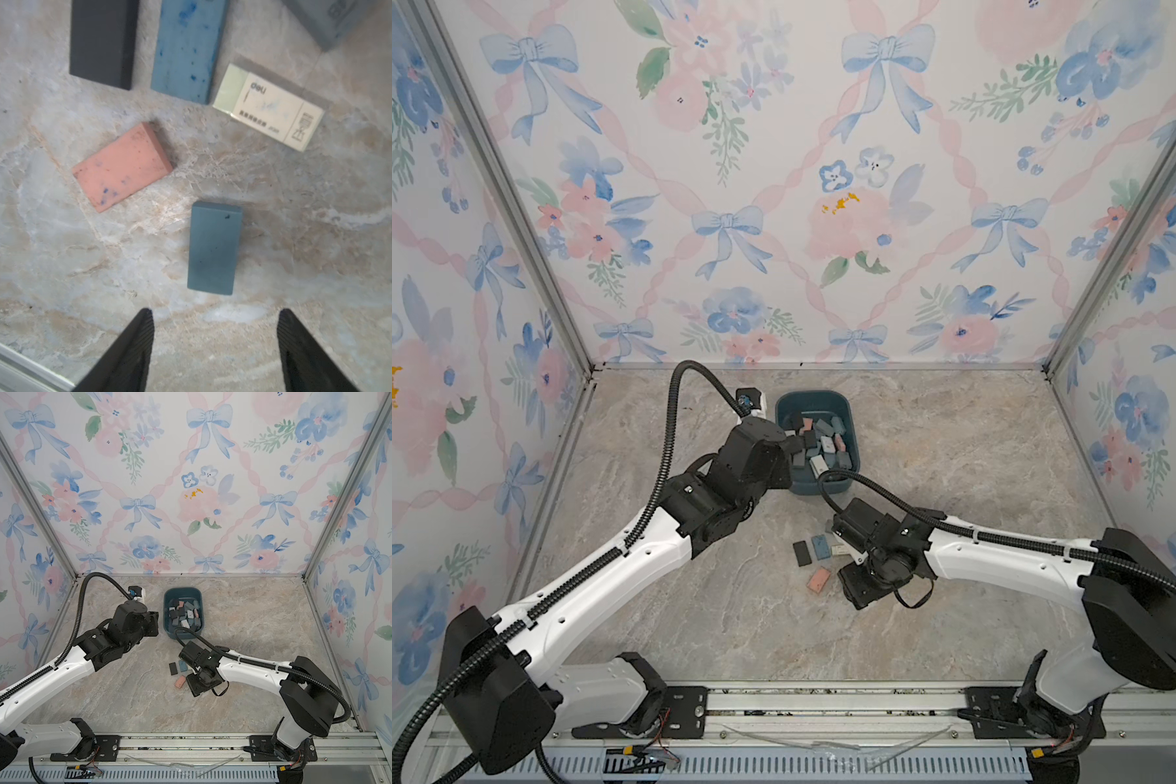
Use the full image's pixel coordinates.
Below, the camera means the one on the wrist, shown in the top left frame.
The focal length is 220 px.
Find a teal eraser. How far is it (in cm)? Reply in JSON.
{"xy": [212, 247], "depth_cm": 11.1}
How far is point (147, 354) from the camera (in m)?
0.09
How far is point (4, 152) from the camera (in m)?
0.12
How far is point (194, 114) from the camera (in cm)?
10.5
